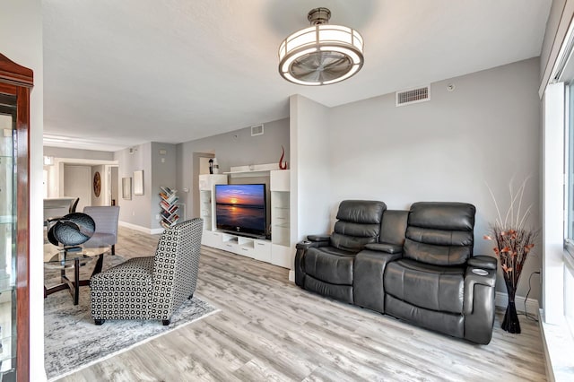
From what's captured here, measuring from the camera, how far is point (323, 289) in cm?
303

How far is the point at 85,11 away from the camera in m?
1.86

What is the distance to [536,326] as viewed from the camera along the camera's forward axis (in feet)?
7.77

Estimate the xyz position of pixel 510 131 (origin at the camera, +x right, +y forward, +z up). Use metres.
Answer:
(2.36, 2.73, 0.63)

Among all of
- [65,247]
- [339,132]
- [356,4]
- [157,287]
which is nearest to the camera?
[356,4]

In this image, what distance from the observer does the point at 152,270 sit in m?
2.50

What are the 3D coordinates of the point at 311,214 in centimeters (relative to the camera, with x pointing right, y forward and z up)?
(36, 382, -35)

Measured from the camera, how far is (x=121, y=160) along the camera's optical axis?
8555mm

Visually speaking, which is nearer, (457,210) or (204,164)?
(457,210)

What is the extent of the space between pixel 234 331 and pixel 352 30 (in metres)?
2.58

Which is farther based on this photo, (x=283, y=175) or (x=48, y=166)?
(x=48, y=166)

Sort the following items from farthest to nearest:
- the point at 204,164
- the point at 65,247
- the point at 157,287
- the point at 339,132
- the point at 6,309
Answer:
the point at 204,164
the point at 339,132
the point at 65,247
the point at 157,287
the point at 6,309

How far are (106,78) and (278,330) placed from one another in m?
3.35

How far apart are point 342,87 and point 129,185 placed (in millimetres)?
7392

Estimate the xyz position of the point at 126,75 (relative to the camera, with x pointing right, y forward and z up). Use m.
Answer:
(-1.84, 2.95, 1.31)

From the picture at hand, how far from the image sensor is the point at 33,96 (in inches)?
60.5

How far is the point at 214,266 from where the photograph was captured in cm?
429

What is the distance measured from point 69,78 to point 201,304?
9.92 ft

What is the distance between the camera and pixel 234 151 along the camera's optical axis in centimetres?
586

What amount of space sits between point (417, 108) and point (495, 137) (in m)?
0.92

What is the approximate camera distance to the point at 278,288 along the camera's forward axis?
336 cm

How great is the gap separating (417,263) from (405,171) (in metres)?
1.25

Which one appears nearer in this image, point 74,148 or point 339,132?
point 339,132
